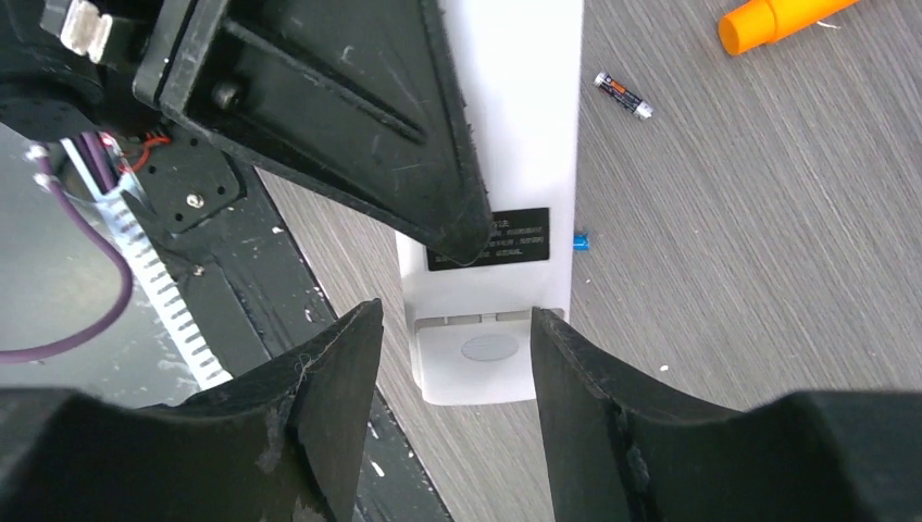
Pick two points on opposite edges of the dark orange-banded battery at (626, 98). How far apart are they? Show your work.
Real size ≈ 4.3 cm
Endpoints: (597, 75), (649, 116)
Size in the image = sqrt((649 - 597)^2 + (116 - 75)^2) = 66 px
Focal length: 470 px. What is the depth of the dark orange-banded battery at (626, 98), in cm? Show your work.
Distance = focal length * real size / size in the image = 470 * 4.3 / 66 = 30.6 cm
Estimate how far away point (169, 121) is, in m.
0.335
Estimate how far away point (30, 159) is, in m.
0.362
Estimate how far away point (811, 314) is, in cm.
31.0
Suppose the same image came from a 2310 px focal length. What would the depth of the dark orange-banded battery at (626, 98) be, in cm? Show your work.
Distance = focal length * real size / size in the image = 2310 * 4.3 / 66 = 150.5 cm
